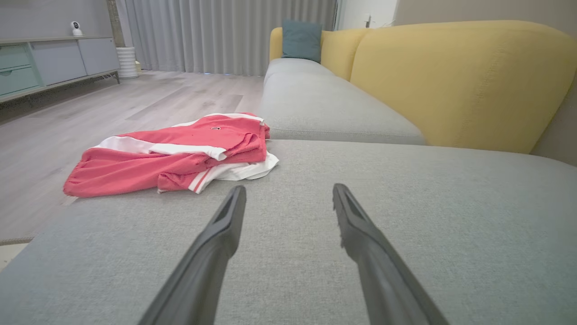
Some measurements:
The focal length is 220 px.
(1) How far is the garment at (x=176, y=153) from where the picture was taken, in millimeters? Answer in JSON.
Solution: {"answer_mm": 329}
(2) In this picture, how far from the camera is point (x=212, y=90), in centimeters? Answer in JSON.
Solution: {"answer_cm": 248.5}
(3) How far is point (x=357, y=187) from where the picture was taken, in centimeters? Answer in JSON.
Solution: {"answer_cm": 32.7}
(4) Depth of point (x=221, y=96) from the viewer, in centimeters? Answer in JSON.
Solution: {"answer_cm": 222.6}
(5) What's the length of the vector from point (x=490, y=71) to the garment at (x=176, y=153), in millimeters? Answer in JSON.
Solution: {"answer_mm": 776}
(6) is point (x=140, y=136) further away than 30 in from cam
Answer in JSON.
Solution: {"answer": false}
